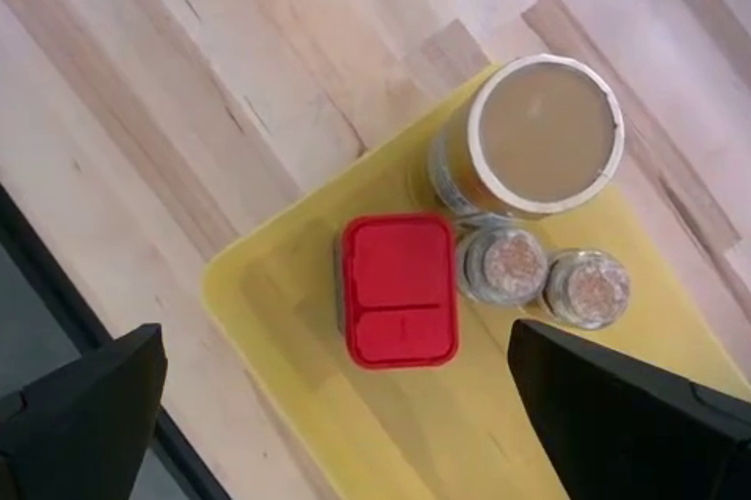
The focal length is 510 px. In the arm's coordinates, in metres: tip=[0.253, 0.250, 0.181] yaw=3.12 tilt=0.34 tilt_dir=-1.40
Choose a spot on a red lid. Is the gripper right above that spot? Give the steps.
Red lid: pixel (397, 264)
Going straight down, the gripper lands at: (344, 302)
Error right in the image: about 0.022 m
Error up in the image: about 0.016 m
Image right, in the arm's axes = (cos(yaw), sin(yaw)) = (cos(3.12), sin(3.12)) = (-1.000, 0.022)
Image up, in the arm's axes = (-sin(yaw), cos(yaw)) = (-0.022, -1.000)
Move = error right * image right + error up * image up = 0.022 * (-1.000, 0.022) + 0.016 * (-0.022, -1.000) = (-0.022, -0.016) m
Goal = tip + move = (0.253, 0.250) + (-0.022, -0.016) = (0.231, 0.234) m
Distance to move = sqrt((-0.022)^2 + (-0.016)^2) = 0.027 m
Lined up (within 0.02 m)? 0.027 >= 0.02, so no
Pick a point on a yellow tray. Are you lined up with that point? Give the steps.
Yellow tray: pixel (419, 438)
Going straight down, the gripper lands at: (344, 302)
Error right in the image: about 0.046 m
Error up in the image: about -0.087 m
Image right, in the arm's axes = (cos(yaw), sin(yaw)) = (cos(3.12), sin(3.12)) = (-1.000, 0.022)
Image up, in the arm's axes = (-sin(yaw), cos(yaw)) = (-0.022, -1.000)
Move = error right * image right + error up * image up = 0.046 * (-1.000, 0.022) + (-0.087) * (-0.022, -1.000) = (-0.044, 0.088) m
Goal = tip + move = (0.253, 0.250) + (-0.044, 0.088) = (0.209, 0.338) m
Distance to move = sqrt((-0.044)^2 + 0.088^2) = 0.098 m
Lined up (within 0.02 m)? 0.098 >= 0.02, so no
